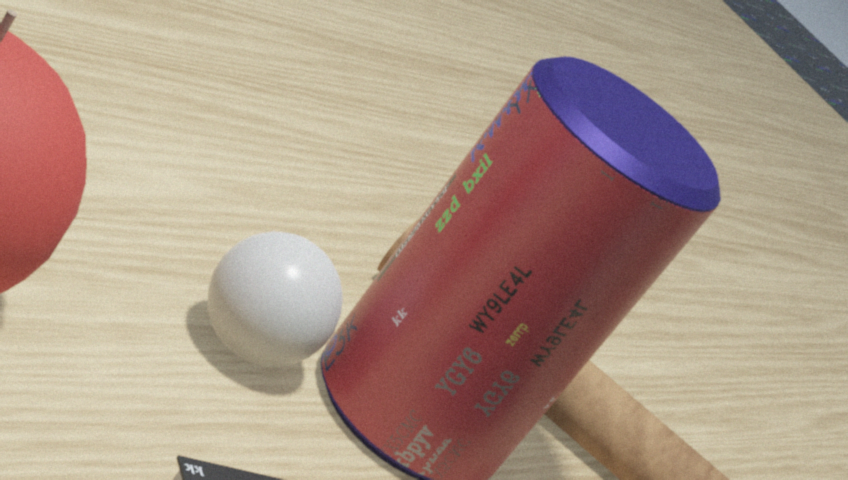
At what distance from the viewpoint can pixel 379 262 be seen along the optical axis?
23.41 inches

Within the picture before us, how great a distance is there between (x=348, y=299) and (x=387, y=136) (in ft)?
0.468

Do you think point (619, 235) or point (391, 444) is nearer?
point (619, 235)

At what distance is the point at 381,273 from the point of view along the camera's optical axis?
0.500 m

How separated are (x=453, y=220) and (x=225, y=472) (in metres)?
0.106

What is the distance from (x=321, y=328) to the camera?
47.9 cm

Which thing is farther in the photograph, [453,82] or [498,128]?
[453,82]

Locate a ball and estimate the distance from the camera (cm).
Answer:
(274, 299), 47.0 cm

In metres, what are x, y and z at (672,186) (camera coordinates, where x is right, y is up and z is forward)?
(0.067, 0.014, 0.450)

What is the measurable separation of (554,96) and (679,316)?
0.287 m

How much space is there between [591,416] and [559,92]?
0.146 meters

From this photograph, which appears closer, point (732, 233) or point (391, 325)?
point (391, 325)

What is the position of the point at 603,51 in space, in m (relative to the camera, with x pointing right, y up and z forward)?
(0.105, 0.110, 0.972)

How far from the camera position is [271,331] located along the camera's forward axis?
0.472 meters

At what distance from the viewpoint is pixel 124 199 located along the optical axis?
0.526m

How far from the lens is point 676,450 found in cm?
55.8

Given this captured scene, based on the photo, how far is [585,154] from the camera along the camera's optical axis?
44.5 centimetres

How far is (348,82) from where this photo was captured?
709mm
